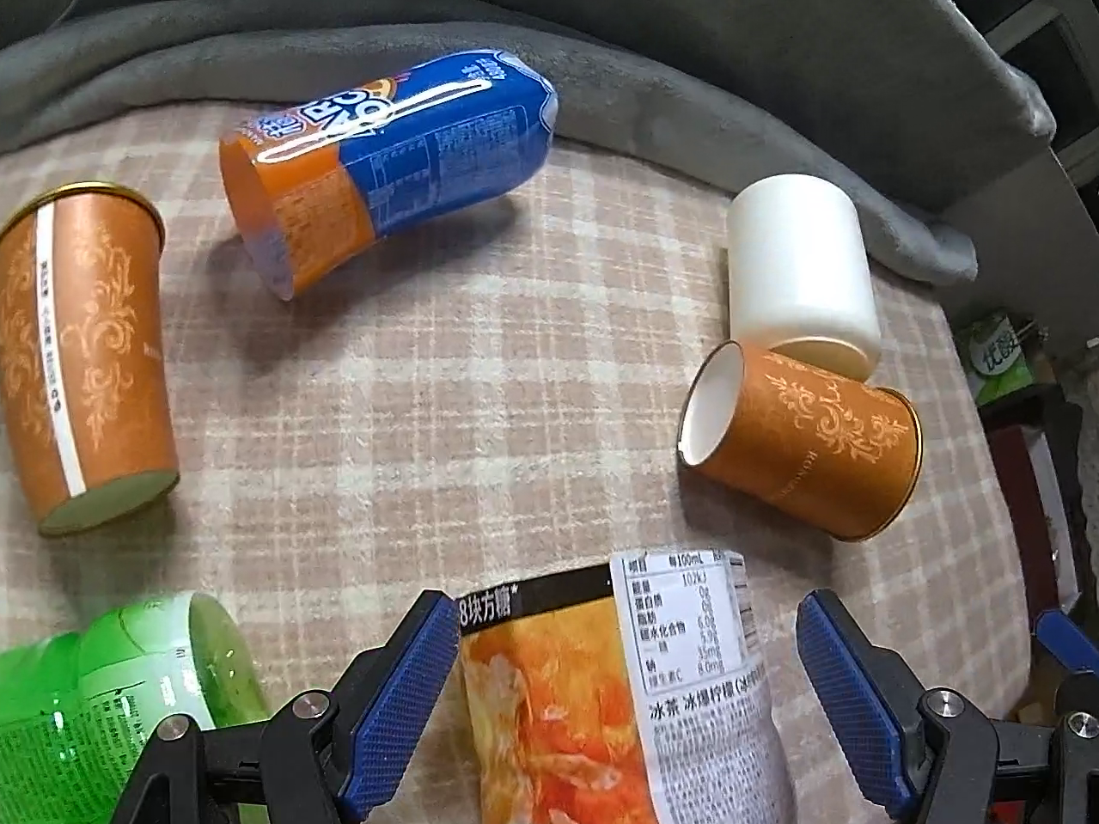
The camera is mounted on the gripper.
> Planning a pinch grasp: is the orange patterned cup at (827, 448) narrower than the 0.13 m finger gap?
Yes.
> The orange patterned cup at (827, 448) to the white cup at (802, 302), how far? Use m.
~0.063 m.
